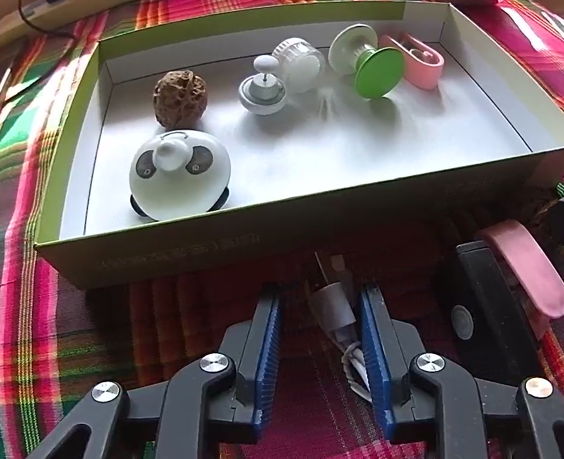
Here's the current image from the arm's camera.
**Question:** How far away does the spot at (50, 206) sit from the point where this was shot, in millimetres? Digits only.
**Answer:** 117

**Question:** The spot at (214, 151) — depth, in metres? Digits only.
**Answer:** 0.145

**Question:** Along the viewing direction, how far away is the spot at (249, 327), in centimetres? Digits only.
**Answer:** 10.0

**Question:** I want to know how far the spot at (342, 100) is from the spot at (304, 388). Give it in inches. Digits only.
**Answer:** 5.8

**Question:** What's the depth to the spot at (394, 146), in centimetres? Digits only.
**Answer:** 17.0

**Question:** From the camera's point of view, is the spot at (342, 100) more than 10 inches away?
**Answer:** nope

